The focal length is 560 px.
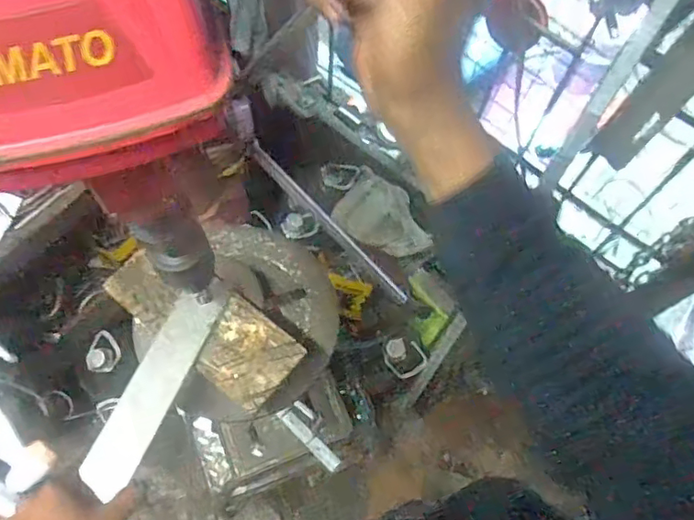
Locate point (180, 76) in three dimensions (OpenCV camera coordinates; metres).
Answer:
(-0.072, -0.078, 0.242)

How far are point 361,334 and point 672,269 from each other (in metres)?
0.62

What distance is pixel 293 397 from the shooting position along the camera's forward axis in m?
0.66

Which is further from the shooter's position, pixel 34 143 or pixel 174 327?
pixel 174 327

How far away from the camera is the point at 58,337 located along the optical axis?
1107 mm

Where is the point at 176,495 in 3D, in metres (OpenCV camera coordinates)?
(-0.435, 0.602, 1.362)

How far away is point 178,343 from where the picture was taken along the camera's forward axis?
586 millimetres

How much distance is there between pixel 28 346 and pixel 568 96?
1104mm

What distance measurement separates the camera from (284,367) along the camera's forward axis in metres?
0.58

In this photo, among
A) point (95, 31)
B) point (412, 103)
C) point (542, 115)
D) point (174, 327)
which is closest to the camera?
point (95, 31)

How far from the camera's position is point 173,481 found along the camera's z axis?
1.37 meters

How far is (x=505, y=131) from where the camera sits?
3.685 feet

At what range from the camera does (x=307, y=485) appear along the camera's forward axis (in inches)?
56.87

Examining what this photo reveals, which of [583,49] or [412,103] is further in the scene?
[583,49]

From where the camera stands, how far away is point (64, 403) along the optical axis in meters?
1.11

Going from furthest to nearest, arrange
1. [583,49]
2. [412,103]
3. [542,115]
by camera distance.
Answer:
[542,115], [583,49], [412,103]

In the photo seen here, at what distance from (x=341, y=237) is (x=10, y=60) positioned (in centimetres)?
29.0

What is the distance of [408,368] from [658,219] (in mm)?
569

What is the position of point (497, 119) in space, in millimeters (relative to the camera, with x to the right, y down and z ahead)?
(286, -267, 1115)

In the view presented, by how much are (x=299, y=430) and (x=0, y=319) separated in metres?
0.61

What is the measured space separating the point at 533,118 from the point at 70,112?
0.97 meters

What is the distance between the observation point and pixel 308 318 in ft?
2.24

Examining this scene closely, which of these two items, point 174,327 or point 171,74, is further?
point 174,327
